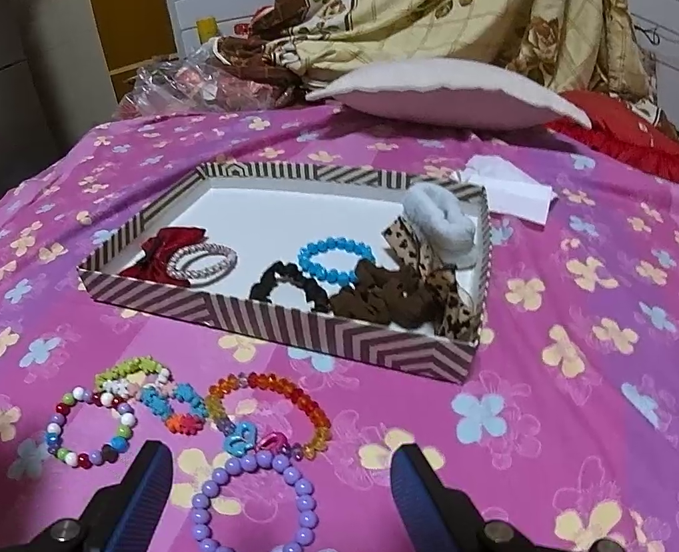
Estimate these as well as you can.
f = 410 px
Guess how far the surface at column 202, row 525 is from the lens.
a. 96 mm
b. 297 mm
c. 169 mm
c
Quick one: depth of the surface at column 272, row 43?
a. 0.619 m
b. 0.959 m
b
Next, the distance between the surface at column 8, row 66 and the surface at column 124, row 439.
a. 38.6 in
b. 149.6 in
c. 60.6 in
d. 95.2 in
c
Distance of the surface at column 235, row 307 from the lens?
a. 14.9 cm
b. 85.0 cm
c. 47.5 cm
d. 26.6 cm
d
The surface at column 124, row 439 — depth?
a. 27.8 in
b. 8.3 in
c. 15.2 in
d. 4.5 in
b
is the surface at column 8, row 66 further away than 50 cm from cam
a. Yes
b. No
a
